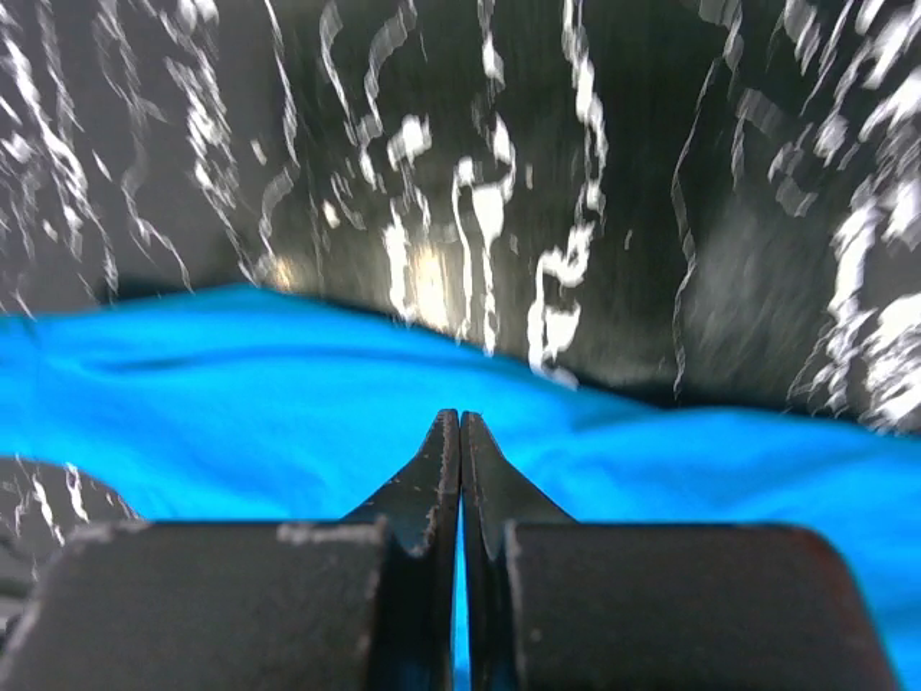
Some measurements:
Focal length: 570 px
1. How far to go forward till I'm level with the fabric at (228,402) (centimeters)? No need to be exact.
9
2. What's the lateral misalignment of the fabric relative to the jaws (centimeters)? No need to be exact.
left: 12
